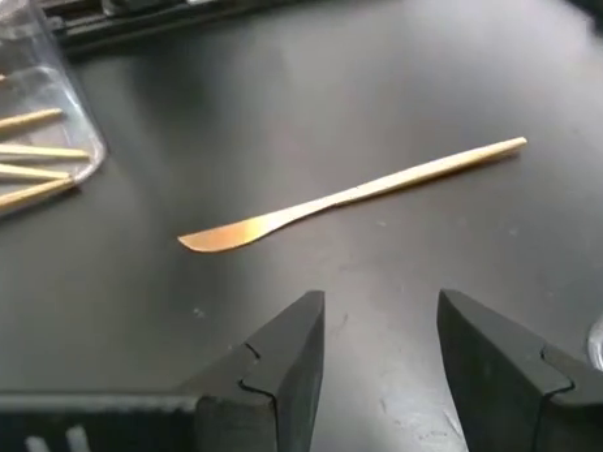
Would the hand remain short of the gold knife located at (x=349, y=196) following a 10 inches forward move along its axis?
Nope.
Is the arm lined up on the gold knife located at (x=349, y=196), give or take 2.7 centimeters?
Yep.
